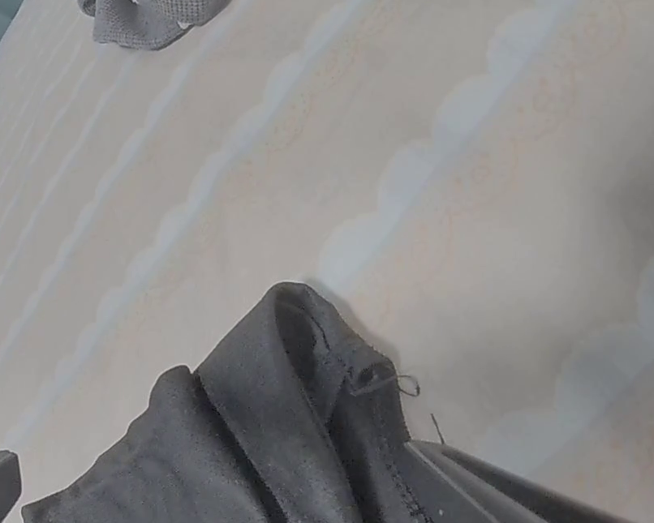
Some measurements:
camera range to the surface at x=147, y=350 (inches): 7
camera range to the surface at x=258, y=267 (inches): 6
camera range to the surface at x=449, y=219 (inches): 5
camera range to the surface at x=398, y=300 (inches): 5
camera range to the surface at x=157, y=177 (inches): 8
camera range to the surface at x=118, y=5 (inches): 10
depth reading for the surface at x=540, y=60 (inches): 5
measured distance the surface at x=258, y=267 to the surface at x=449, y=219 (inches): 3
